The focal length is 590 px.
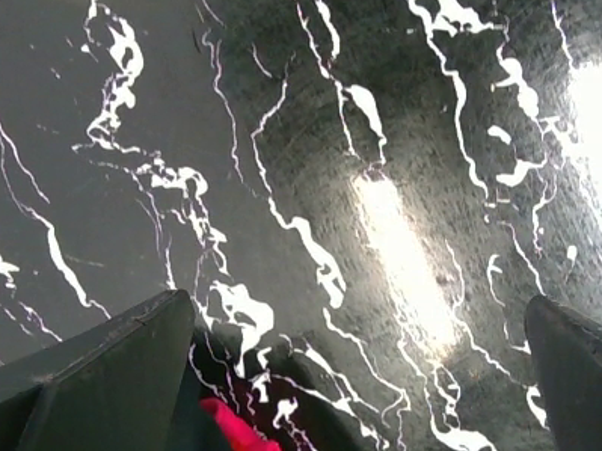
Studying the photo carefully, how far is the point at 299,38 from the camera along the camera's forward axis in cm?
28.3

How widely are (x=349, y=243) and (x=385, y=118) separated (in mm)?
67

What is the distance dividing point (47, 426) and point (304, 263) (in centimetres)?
23.1

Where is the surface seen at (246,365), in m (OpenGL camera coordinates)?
(-0.030, -0.080, -0.341)

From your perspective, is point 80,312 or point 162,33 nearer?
point 162,33

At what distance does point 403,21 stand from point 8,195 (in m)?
0.240

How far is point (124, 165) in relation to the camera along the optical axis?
1.070 ft

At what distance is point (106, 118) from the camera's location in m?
0.321

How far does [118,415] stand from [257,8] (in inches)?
8.77

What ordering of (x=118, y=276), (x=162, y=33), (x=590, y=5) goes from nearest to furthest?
(x=590, y=5) → (x=162, y=33) → (x=118, y=276)

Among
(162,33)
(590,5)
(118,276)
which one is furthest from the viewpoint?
(118,276)

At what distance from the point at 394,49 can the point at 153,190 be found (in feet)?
0.485

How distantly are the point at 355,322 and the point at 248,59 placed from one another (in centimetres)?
14.6

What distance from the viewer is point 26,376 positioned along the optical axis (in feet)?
0.303

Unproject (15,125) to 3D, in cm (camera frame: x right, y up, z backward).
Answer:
(-15.4, 5.4, -33.7)

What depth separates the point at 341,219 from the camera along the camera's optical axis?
11.89 inches

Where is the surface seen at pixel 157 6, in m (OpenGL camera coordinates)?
(-0.069, 0.107, -0.297)

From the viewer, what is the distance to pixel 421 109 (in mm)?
276

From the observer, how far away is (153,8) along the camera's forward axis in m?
0.298

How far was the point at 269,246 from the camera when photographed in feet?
1.040

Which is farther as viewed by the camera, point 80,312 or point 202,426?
point 80,312

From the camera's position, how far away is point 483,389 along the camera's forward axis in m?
0.307

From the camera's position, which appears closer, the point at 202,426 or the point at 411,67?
the point at 411,67
